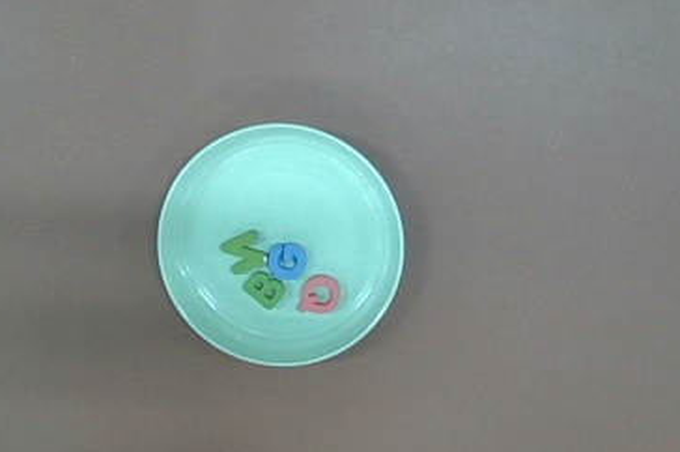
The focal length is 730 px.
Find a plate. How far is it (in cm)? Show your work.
Position in the image: (283, 232)
Edges: (157, 244), (404, 244)
Size in the image = 404 - 157 = 247 px
Actual size ≈ 19.9 cm
Distance from the camera = focal length × actual size / size in the image = 730 × 19.9 / 247 = 58.8 cm
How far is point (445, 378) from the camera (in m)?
0.625
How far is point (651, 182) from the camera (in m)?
0.586
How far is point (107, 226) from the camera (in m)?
0.608
